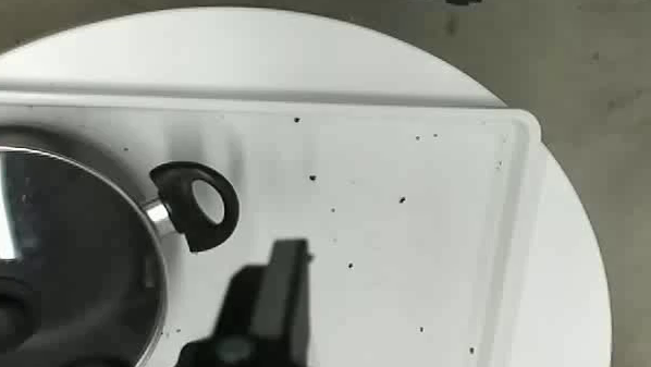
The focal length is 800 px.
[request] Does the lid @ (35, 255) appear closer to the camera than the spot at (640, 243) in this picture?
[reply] Yes.
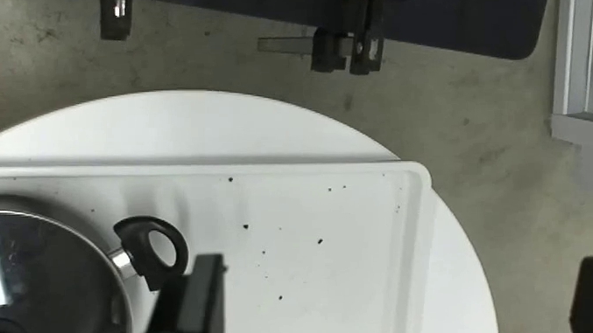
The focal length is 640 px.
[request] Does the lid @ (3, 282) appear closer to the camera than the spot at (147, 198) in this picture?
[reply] Yes.
